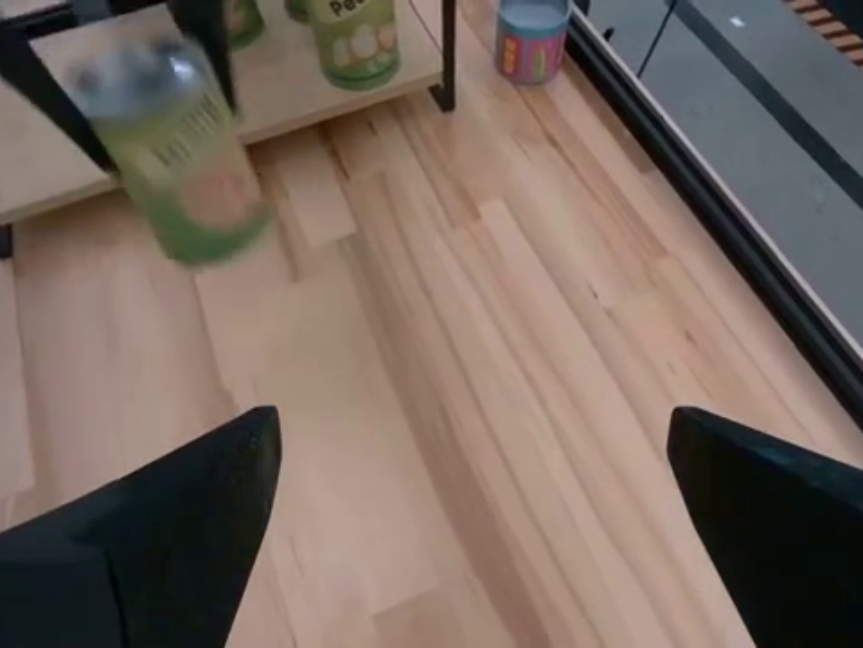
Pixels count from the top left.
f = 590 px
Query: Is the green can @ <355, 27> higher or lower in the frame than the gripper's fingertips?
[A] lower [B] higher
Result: B
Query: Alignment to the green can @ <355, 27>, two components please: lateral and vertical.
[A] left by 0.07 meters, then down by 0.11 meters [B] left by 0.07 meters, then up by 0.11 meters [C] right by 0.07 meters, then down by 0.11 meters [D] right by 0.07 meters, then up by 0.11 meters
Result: B
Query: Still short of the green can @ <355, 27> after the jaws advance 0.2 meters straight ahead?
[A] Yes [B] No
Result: A
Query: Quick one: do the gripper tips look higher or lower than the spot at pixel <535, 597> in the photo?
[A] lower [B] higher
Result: B
